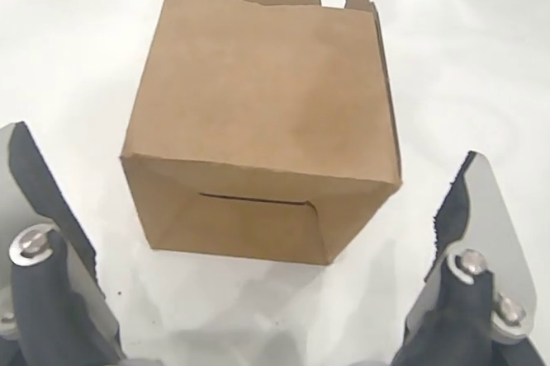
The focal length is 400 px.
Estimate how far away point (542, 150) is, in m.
0.228
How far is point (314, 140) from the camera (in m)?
0.115
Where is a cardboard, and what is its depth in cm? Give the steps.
Location: (259, 146)
Edges: (136, 98), (395, 132)
Size in the image = √((395 - 136)² + (132 - 98)²) = 261 px
True size ≈ 7.8 cm
Distance from the camera = focal length × true size / size in the image = 400 × 7.8 / 261 = 12.0 cm
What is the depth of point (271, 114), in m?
0.119
